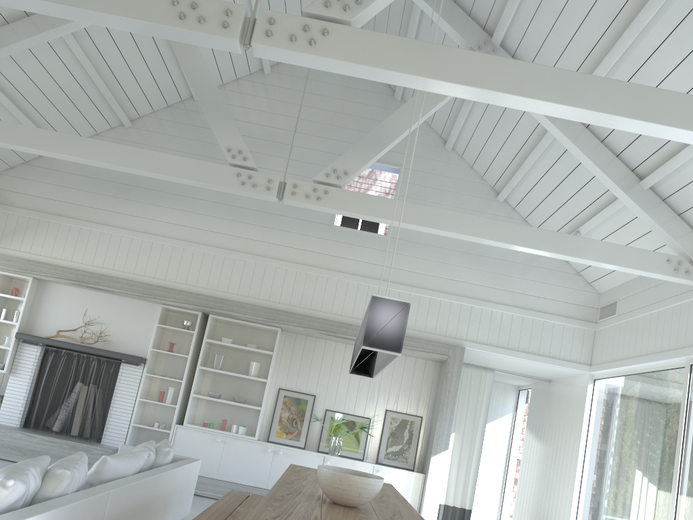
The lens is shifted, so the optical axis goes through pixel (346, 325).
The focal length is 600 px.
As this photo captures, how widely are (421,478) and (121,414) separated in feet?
12.5

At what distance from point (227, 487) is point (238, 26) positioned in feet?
17.8

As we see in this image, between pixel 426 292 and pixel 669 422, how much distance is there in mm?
3171

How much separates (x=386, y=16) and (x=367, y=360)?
4.47m

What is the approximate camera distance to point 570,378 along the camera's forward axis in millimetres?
8260

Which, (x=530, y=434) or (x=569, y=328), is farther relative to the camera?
(x=530, y=434)

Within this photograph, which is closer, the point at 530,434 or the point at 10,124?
the point at 10,124

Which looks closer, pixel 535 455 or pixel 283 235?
pixel 283 235

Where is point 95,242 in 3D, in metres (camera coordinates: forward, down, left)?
(7.71, -1.08, 3.24)

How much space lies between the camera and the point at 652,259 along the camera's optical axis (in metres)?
5.50

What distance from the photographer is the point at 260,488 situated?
24.1 ft

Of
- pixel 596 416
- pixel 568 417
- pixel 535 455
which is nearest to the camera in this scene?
pixel 596 416

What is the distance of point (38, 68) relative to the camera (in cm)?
640

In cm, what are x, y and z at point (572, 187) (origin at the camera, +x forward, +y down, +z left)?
(658, -152, -250)

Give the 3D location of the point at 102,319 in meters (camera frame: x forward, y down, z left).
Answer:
(7.66, -0.08, 3.13)

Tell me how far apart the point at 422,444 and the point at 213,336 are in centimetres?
312

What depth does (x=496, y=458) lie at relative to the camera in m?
10.5

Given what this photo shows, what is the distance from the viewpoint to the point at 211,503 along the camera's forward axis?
6.88 meters

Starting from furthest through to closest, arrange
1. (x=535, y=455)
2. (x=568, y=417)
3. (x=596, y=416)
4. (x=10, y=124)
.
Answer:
(x=535, y=455) → (x=568, y=417) → (x=596, y=416) → (x=10, y=124)

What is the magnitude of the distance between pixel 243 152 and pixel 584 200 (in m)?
3.74

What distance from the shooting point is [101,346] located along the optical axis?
7.61 metres

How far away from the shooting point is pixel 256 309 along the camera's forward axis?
755cm

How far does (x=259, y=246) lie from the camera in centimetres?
776
